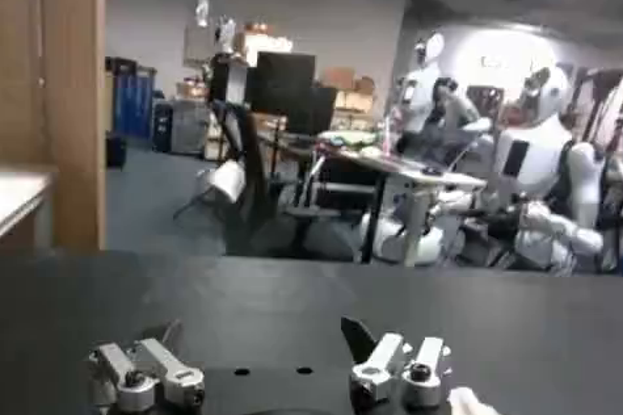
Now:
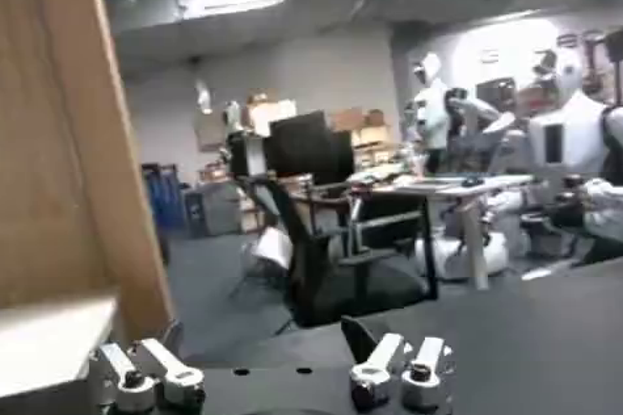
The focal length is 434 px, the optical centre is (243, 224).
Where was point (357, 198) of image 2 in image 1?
[321, 156]
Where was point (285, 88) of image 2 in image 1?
[287, 25]
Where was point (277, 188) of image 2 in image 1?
[247, 122]
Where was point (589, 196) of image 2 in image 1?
[527, 216]
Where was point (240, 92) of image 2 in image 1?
[241, 15]
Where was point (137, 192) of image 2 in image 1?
[94, 75]
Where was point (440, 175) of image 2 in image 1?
[405, 156]
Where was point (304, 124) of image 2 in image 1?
[294, 66]
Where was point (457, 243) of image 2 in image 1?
[399, 227]
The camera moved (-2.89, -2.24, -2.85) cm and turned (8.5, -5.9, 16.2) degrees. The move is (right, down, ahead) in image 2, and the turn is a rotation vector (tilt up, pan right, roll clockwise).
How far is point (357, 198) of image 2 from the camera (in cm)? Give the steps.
In image 1: (321, 156)
Lens distortion: small
Without the rotation = (321, 156) rotated by (-8.5, 5.9, -16.2) degrees = (353, 194)
Shift in x = 353 − 357 = -4 px, too small to triangulate
Estimated depth ≈ 232.2 cm
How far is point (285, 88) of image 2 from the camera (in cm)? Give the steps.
In image 1: (287, 25)
Lens distortion: small
Without the rotation = (287, 25) rotated by (-8.5, 5.9, -16.2) degrees = (282, 86)
Shift in x = 282 − 285 = -3 px, too small to triangulate
Estimated depth ≈ 603.3 cm
